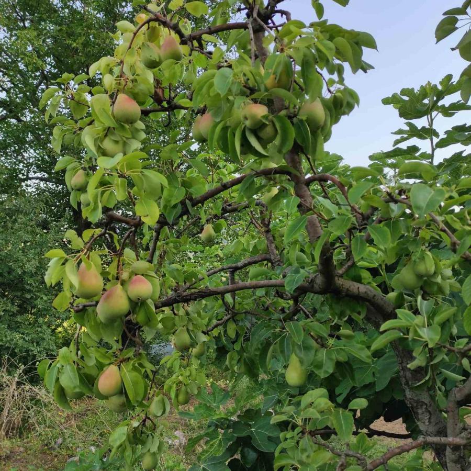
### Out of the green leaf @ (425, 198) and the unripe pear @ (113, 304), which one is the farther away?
The unripe pear sits farther back.

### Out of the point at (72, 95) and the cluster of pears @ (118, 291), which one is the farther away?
The point at (72, 95) sits farther back.

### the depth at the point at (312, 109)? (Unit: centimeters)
Roughly 116.2 cm.

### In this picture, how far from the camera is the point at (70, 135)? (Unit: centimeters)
157.2 cm from the camera.

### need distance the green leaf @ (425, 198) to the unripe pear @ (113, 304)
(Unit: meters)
The distance is about 0.657 m.

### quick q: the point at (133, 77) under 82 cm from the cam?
no

